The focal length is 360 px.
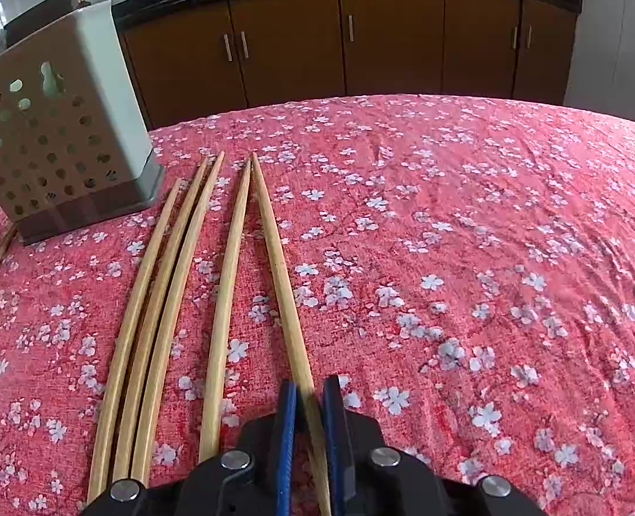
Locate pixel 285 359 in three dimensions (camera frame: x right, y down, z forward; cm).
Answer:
(-1.3, 4.0, 13.8)

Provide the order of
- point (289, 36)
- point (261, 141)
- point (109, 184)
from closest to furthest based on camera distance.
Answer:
point (109, 184)
point (261, 141)
point (289, 36)

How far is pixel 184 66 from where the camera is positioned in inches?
43.35

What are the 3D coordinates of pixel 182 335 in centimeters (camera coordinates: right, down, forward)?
(-6.0, 3.3, 14.9)

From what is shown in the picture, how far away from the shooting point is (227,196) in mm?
223

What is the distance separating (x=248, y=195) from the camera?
8.71 inches

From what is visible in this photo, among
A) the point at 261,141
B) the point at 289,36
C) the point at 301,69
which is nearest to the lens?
the point at 261,141

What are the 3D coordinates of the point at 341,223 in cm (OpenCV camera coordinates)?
(1.3, -1.9, 19.5)

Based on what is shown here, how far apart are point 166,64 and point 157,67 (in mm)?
38

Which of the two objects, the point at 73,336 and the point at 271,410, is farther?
the point at 73,336

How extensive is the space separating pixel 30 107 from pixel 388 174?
0.767ft

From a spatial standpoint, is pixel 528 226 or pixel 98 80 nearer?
pixel 98 80

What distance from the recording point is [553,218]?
191 millimetres

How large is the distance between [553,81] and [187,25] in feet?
5.305

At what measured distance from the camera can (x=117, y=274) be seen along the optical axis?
183 millimetres

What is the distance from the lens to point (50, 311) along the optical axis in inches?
6.50

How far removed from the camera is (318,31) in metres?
1.114

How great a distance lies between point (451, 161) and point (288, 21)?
45.11 inches

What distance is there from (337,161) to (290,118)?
0.299ft

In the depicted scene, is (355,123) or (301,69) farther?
(301,69)

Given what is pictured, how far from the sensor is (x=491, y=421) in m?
0.111

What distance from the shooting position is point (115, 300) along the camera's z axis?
0.548ft

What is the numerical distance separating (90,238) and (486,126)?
1.094 ft
